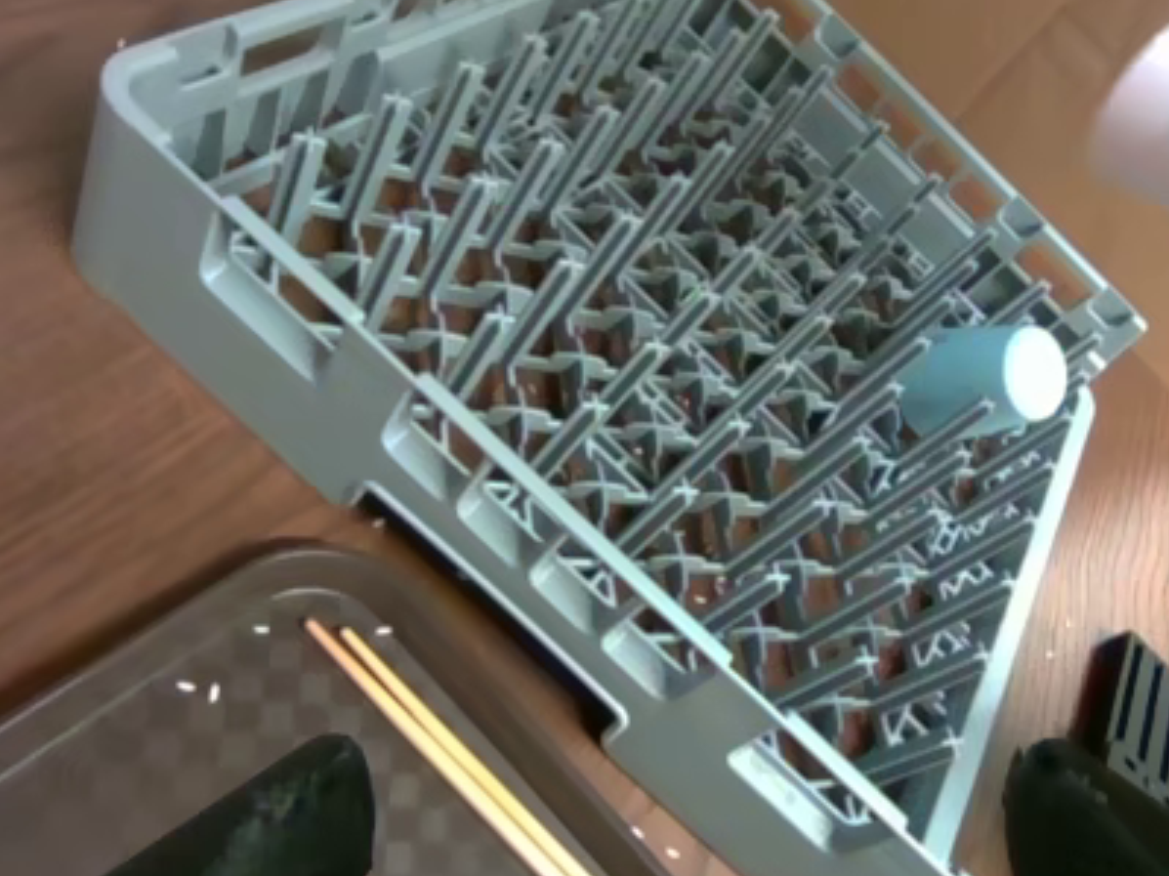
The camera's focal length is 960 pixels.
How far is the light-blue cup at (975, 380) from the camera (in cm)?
58.0
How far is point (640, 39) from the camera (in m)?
0.635
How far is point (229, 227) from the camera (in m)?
0.353
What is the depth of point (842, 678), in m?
0.415
